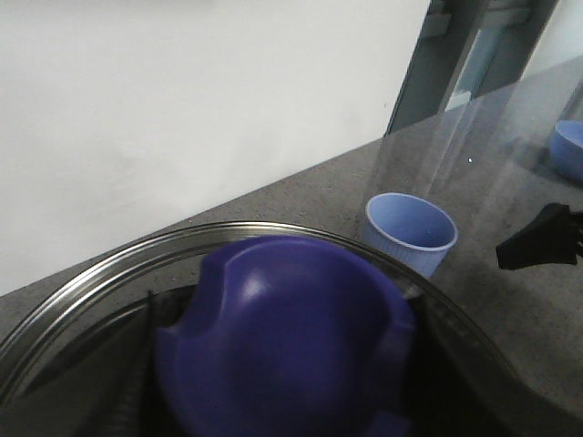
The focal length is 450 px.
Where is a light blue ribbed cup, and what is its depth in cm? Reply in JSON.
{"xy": [405, 227], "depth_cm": 44.2}
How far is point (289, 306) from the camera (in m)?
0.116
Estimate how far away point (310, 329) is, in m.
0.113
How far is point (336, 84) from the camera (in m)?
0.592
